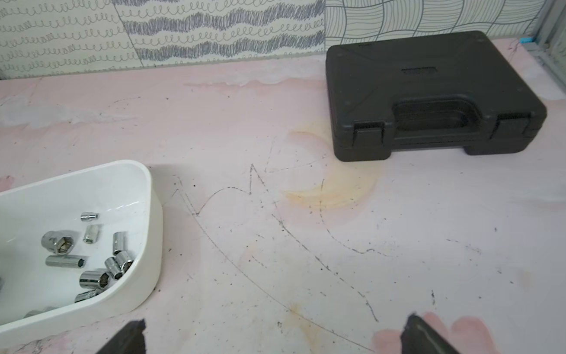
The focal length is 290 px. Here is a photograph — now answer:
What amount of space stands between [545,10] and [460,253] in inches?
19.91

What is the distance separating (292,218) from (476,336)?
0.20 meters

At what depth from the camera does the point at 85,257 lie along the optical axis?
13.47 inches

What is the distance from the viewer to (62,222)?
1.192ft

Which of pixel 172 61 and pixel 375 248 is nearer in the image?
pixel 375 248

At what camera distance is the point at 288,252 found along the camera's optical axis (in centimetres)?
32.7

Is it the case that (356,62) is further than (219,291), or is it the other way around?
(356,62)

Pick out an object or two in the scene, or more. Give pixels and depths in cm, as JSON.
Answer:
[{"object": "closed black tool case", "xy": [430, 93], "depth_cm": 36.8}]

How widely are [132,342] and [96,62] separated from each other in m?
0.73

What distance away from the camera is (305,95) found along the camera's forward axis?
1.623 ft

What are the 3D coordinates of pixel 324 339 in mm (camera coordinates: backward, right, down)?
(-273, 37, 138)

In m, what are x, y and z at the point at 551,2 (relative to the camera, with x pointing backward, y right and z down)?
(-0.520, 0.468, -0.284)

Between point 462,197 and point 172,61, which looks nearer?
point 462,197

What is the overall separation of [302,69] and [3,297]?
0.53 meters

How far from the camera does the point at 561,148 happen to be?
0.38m

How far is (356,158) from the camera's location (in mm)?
385

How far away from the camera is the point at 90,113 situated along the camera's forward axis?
0.54m

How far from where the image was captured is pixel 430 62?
0.41 metres
